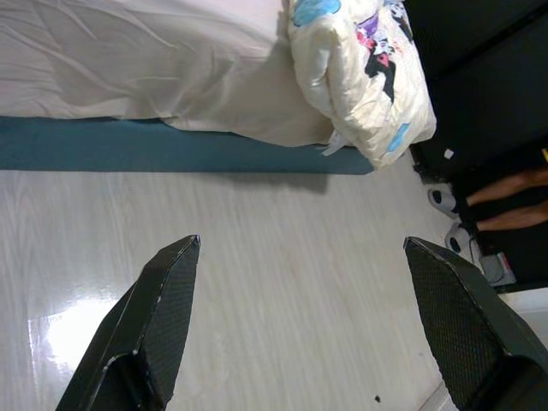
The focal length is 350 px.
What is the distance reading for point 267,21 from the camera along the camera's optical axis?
0.548 m

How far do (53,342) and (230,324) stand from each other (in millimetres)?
384

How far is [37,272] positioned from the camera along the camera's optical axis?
0.631 meters

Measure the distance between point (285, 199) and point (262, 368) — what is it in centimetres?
51.9

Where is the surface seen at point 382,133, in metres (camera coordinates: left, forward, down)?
(-0.255, 0.826, -0.174)

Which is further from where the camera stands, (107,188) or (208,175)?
(208,175)

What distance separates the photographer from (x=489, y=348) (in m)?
0.069

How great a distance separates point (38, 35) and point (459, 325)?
0.515m

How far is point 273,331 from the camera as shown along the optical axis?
36.86 inches

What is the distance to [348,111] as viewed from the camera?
690 millimetres

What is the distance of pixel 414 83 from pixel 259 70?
1.737ft

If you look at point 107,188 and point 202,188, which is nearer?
point 107,188

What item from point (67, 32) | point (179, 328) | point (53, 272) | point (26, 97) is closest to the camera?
point (179, 328)

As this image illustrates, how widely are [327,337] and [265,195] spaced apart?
1.595ft

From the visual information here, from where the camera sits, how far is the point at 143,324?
7.0 centimetres

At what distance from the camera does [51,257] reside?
65.4cm

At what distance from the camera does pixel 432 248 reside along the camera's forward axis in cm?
10.0

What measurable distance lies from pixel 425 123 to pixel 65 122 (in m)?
0.893

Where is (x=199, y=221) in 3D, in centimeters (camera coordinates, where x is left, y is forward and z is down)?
(20.7, 89.4, 4.5)

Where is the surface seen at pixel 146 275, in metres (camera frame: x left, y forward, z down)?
(0.032, 0.083, 0.017)

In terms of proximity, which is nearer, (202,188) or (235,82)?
(235,82)

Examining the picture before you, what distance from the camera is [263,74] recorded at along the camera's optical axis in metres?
0.591

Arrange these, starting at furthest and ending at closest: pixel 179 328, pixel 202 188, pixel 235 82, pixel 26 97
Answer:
pixel 202 188 > pixel 235 82 > pixel 26 97 > pixel 179 328
